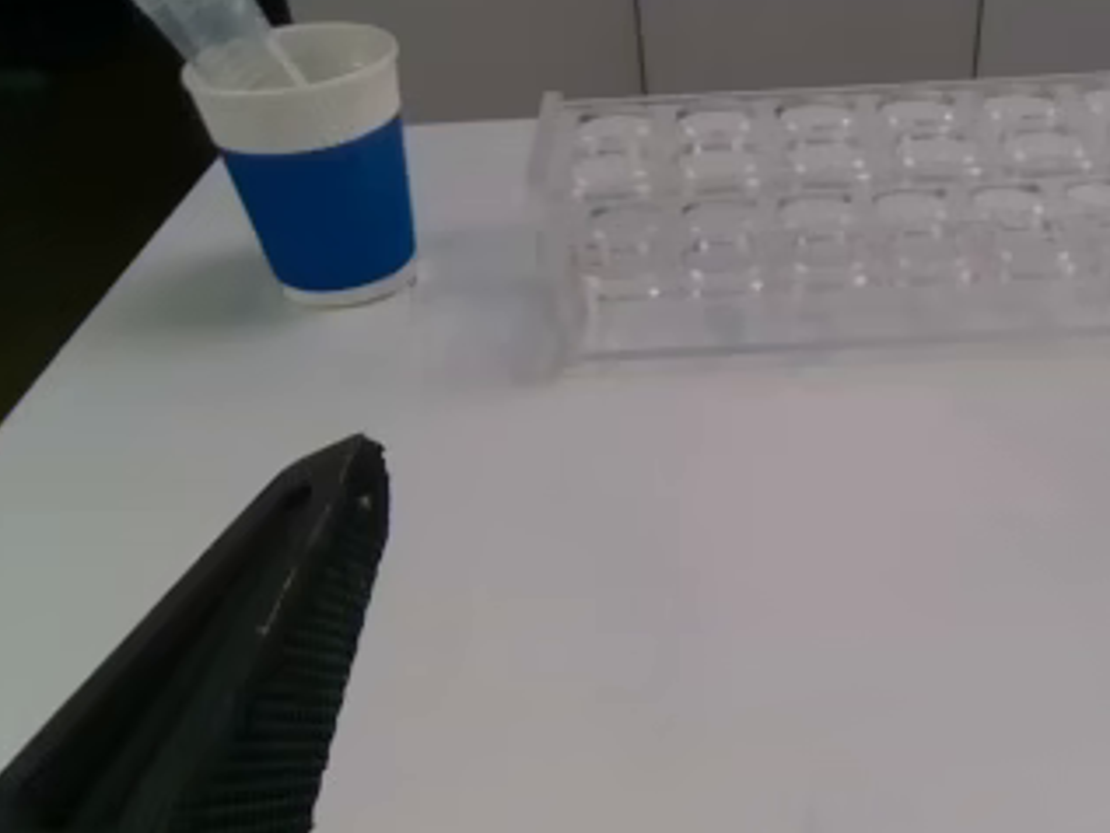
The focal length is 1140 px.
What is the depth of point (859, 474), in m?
0.36
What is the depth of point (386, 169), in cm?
43.3
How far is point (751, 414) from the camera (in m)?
0.39
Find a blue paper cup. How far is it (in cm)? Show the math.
Position in the image: (306, 138)
Edge pixels: (277, 33), (386, 291)
Apparent size = sqrt((386 - 277)^2 + (291 - 33)^2) = 280 px
Real size: about 10.4 cm
Depth = focal length * real size / apparent size = 1140 * 10.4 / 280 = 42.3 cm
